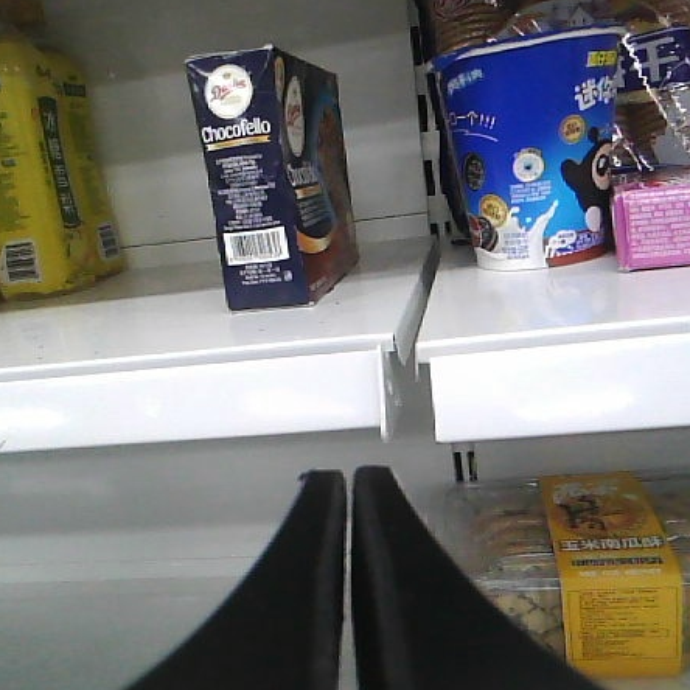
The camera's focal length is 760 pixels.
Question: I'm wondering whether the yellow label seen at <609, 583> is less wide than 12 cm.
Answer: Yes.

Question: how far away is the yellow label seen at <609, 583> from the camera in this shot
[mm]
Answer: It's roughly 484 mm from the lens.

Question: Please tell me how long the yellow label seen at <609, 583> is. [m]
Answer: Maybe 0.149 m.

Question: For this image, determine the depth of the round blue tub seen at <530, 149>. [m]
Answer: 0.362 m or so.

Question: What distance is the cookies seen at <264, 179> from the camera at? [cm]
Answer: Estimated at 35.1 cm.

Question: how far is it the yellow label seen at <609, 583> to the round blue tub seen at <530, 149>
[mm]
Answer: My estimate is 283 mm.

